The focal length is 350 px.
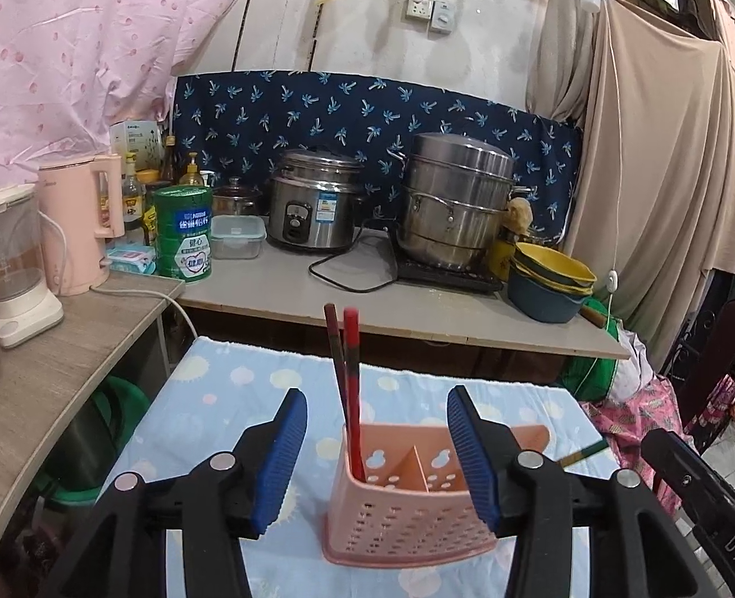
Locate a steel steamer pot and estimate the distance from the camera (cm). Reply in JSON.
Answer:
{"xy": [456, 202], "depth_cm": 74.0}

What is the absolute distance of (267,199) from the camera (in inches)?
40.88

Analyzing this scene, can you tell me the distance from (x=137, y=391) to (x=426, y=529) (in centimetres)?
66.4

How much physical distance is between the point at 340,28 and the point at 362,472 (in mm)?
1289

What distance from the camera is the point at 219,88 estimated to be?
93.0cm

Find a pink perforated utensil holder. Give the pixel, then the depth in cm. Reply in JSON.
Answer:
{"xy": [408, 501], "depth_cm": 20.1}

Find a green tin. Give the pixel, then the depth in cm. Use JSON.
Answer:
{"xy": [185, 233], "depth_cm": 60.2}

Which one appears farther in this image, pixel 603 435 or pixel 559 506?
pixel 603 435

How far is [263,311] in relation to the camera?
0.616 metres

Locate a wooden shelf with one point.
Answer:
(37, 355)

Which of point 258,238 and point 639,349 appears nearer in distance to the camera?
point 258,238

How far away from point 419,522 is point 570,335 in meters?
0.702

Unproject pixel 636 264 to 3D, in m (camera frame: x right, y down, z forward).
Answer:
(1.038, -0.136, 1.033)

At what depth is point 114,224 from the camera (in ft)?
1.607

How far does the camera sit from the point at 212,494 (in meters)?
0.064

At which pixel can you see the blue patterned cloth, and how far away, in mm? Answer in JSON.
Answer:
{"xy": [240, 389], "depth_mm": 437}

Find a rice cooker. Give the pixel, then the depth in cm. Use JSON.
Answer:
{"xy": [316, 208], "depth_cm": 83.7}

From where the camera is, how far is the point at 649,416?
713mm

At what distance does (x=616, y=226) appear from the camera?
38.19 inches

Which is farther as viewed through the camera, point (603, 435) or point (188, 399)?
point (603, 435)

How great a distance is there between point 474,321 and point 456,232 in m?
0.213

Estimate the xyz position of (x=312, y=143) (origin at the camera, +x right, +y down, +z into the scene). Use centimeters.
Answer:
(-18.0, -50.4, 103.5)

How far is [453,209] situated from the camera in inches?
29.86
